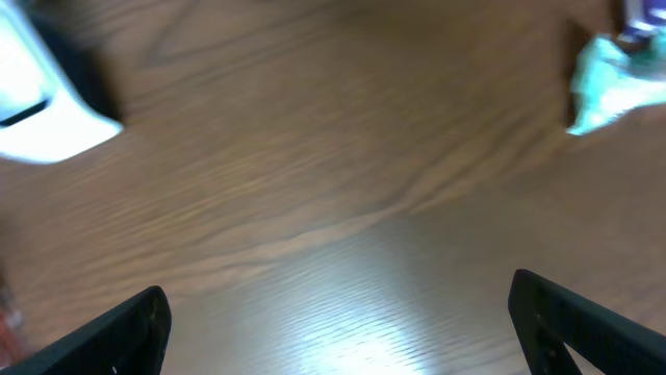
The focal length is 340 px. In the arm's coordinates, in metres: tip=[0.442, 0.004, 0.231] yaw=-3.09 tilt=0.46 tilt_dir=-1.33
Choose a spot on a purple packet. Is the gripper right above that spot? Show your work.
Purple packet: pixel (641, 25)
Where the gripper would land: (352, 226)
Offset right in the image ≈ 0.236 m
Offset up in the image ≈ 0.172 m
Image right, in the arm's axes = (cos(yaw), sin(yaw)) = (cos(-3.09), sin(-3.09)) = (-0.999, -0.052)
Image up, in the arm's axes = (-sin(yaw), cos(yaw)) = (0.052, -0.999)
Move = offset right · image right + offset up · image up = 0.236 · (-0.999, -0.052) + 0.172 · (0.052, -0.999) = (-0.227, -0.184) m
Target = tip + move = (0.442, 0.004) + (-0.227, -0.184) = (0.215, -0.180) m
Distance to move = √((-0.227)² + (-0.184)²) = 0.292 m
Lined up (within 0.02 m)? 0.292 ≥ 0.02, so no
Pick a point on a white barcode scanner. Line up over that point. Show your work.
White barcode scanner: pixel (58, 114)
Where the gripper would land: (352, 226)
Offset right in the image ≈ -0.248 m
Offset up in the image ≈ 0.098 m
Image right, in the arm's axes = (cos(yaw), sin(yaw)) = (cos(-3.09), sin(-3.09)) = (-0.999, -0.052)
Image up, in the arm's axes = (-sin(yaw), cos(yaw)) = (0.052, -0.999)
Move = offset right · image right + offset up · image up = -0.248 · (-0.999, -0.052) + 0.098 · (0.052, -0.999) = (0.253, -0.085) m
Target = tip + move = (0.442, 0.004) + (0.253, -0.085) = (0.695, -0.081) m
Distance to move = √(0.253² + (-0.085)²) = 0.267 m
Already lined up (within 0.02 m)? 0.267 ≥ 0.02, so no
